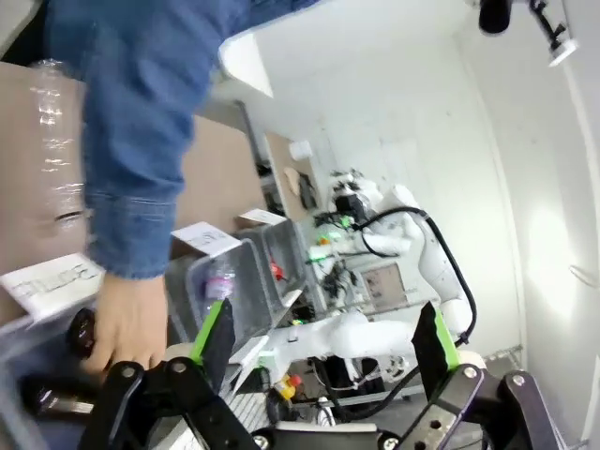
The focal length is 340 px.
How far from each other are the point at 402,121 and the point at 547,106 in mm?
1528

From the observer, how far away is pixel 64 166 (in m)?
0.419

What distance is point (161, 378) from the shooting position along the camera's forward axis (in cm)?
9.7

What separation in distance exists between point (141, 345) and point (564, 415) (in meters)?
3.832

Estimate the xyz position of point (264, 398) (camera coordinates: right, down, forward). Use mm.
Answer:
(-118, 566, 1041)

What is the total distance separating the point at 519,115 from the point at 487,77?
58.8cm

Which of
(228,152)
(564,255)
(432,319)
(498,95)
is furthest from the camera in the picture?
(498,95)

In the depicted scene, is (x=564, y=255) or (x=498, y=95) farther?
(x=498, y=95)

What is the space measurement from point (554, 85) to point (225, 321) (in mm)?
2589

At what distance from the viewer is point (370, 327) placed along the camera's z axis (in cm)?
95.9

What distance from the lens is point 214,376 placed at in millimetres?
115

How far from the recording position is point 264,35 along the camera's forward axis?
106.17 inches

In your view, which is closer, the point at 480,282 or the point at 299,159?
the point at 299,159

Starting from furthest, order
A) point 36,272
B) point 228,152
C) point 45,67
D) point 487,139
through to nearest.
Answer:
point 487,139, point 228,152, point 45,67, point 36,272

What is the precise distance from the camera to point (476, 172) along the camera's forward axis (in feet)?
10.316

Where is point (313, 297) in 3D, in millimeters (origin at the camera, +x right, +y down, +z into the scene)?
(90, 446, 2214)

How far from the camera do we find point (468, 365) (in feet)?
0.316

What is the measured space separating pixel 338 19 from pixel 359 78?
0.709 m

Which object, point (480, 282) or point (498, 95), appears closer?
point (498, 95)

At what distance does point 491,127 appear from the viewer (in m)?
2.968

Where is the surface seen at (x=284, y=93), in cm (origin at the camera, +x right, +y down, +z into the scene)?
(-16.0, -142.3, 334.5)

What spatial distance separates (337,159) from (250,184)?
2.408 meters

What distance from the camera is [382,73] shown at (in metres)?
3.123
